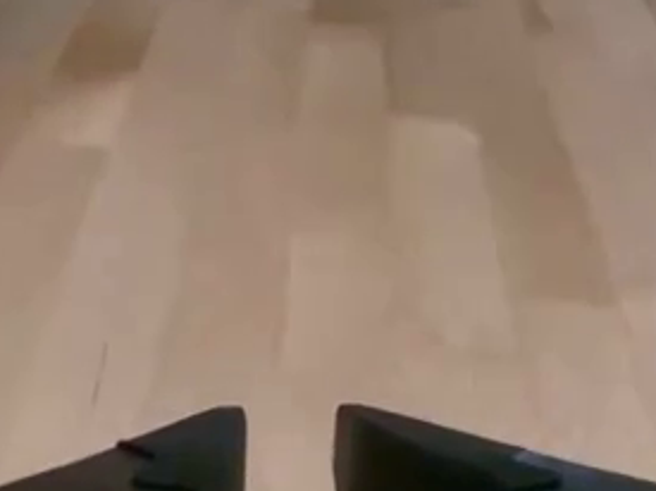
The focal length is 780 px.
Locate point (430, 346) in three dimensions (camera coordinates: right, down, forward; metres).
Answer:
(0.045, 0.046, 0.356)

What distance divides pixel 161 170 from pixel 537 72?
289mm

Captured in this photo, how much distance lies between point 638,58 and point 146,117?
372 millimetres

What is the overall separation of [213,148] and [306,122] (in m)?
0.066

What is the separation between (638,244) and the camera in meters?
0.441

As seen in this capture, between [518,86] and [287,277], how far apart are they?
0.857 ft

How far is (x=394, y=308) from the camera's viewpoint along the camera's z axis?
0.372m

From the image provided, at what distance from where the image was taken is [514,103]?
538 millimetres

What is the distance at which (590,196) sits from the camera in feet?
1.535

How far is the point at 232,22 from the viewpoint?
575 millimetres

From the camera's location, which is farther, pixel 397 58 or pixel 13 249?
pixel 397 58

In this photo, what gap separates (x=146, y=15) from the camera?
22.40 inches

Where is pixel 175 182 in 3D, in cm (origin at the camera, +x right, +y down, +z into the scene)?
(-8.5, -3.5, 42.3)

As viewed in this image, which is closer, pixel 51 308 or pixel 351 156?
pixel 51 308

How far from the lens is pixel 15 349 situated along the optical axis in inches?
12.42

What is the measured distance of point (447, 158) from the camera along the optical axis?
0.478 m

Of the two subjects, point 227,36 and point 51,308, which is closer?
point 51,308

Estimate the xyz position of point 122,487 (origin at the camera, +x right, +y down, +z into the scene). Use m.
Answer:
(-0.019, 0.023, 0.069)

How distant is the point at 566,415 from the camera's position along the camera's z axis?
339 millimetres

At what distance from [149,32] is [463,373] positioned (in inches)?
13.58

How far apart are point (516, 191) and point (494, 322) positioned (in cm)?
11.3
